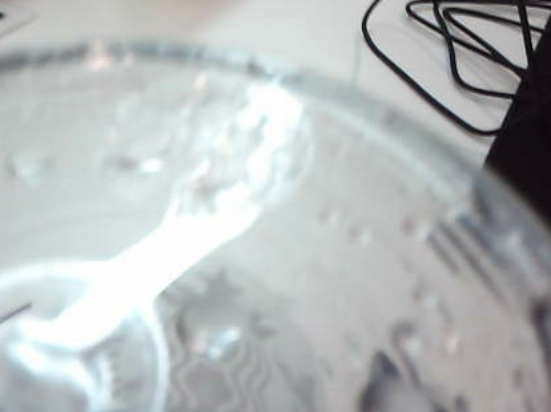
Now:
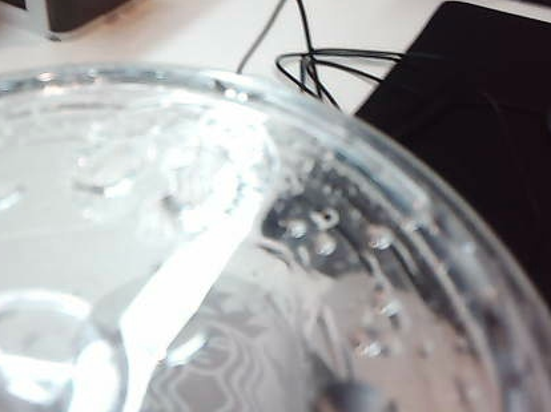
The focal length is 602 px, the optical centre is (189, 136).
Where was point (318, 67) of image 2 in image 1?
[454, 14]
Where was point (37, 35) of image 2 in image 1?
out of view
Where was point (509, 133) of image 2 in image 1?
out of view
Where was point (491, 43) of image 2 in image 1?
out of view
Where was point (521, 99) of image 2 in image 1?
out of view
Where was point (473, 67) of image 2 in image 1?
out of view
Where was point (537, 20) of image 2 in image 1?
out of view
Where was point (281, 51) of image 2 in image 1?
out of view
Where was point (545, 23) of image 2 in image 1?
out of view
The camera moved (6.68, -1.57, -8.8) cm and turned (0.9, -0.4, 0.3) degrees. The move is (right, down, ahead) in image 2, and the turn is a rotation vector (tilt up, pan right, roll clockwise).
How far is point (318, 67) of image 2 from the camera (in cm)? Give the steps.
Match in image 1: (454, 14)
Lens distortion: small
Corrected for the turn = (454, 14) rotated by (-0.9, 0.4, -0.3) degrees = (458, 22)
Shift in x = 458 - 318 = 140 px
Pixels from centre = 458 - 189 = 269 px
Depth = (focal length * move right - pixels from centre * move ahead) / shift = (602 * 6.68 - 269 * (-8.8)) / 140 = (4021.36 - (-2367.2)) / 140 = 6388.56 / 140 = 45.6 cm
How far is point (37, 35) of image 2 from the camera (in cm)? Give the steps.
Match in image 1: out of view, so can't triangulate
Depth ≈ 49.0 cm
